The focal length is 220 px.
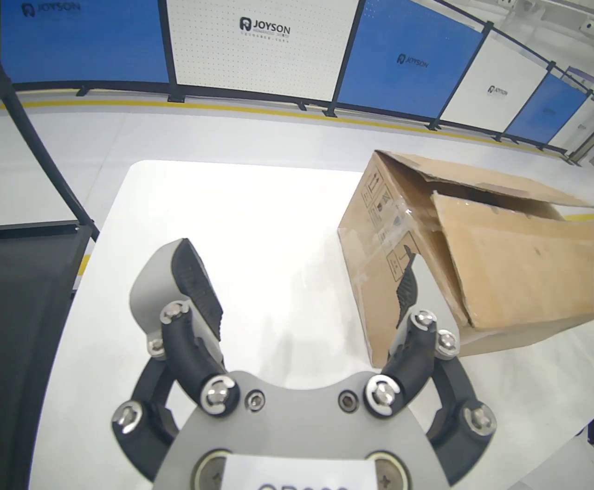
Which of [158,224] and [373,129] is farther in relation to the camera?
[373,129]

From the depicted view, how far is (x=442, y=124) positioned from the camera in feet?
9.203

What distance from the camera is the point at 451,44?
6.691 feet

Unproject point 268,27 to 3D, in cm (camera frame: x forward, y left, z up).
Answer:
(167.0, 27.8, 173.1)

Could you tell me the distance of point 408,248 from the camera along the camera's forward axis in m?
0.230

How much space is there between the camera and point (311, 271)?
1.159 feet

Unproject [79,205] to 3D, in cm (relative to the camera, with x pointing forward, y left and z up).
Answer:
(50.2, 53.8, 9.5)

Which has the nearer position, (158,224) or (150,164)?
(158,224)

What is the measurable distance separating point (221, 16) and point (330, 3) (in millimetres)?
853

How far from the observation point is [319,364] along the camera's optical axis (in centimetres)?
27.2

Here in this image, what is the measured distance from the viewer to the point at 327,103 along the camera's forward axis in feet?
7.491

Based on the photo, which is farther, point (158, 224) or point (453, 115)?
point (453, 115)

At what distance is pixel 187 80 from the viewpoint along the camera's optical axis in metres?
1.826

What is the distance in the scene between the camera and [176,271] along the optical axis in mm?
85

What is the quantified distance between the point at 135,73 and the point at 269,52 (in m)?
1.122

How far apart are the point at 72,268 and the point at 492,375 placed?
0.819 m

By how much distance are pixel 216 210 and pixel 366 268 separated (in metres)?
0.270
